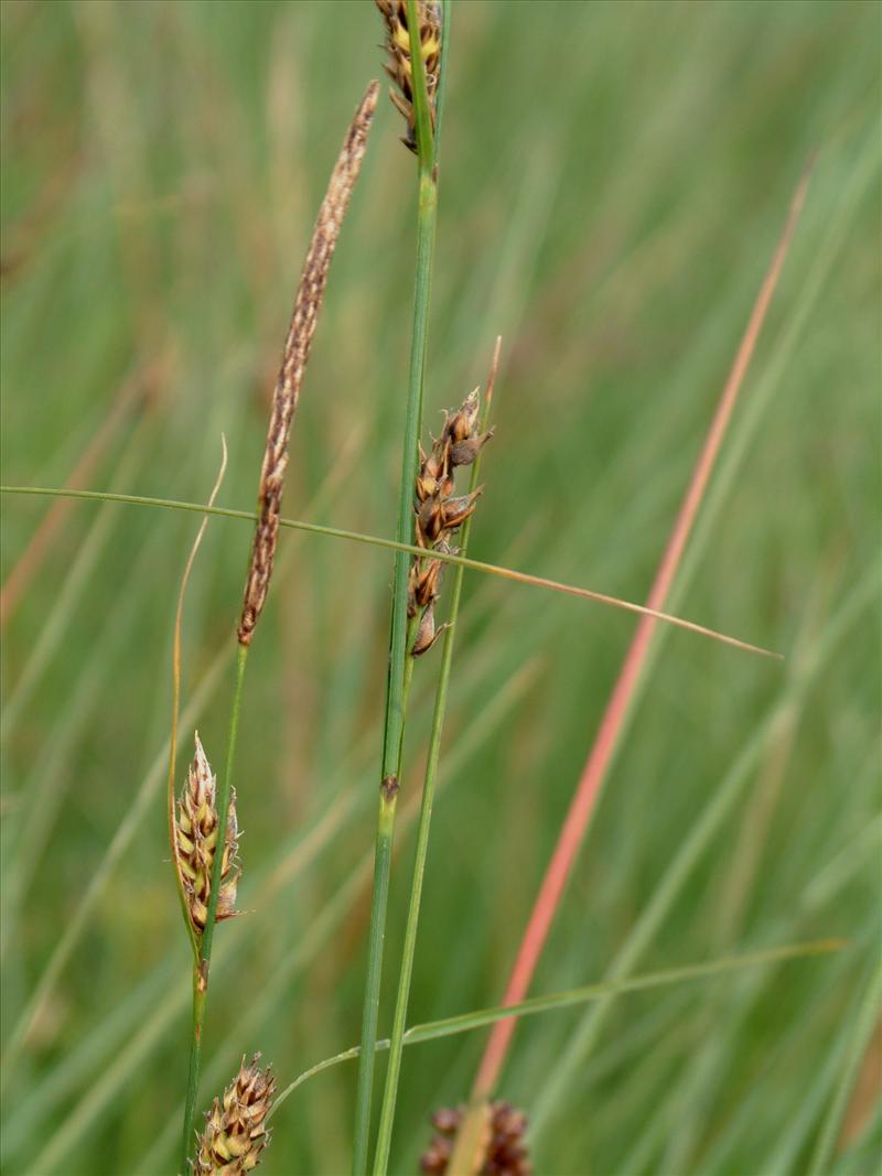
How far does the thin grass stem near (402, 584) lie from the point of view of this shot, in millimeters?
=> It's roughly 135 mm from the lens.
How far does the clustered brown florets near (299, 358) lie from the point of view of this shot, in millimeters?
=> It's roughly 127 mm from the lens.
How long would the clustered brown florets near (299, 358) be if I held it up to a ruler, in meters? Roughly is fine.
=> I'd put the clustered brown florets near (299, 358) at 0.04 m.
